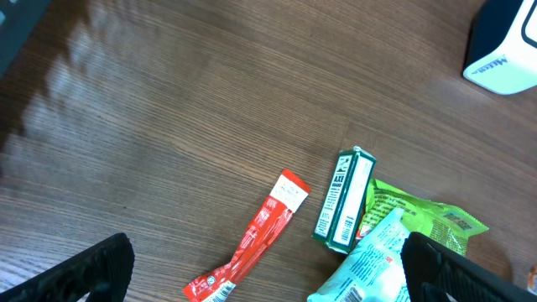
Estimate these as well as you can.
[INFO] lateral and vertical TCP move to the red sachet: 4.9 cm left / 13.7 cm down
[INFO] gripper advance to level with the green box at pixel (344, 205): 13.4 cm
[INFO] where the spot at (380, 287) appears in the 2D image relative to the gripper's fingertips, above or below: Below
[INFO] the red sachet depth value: 23.6 cm
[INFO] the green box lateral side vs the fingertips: Right
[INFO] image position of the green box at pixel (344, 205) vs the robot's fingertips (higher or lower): Higher
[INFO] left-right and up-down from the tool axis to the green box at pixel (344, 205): 7.0 cm right / 8.4 cm down
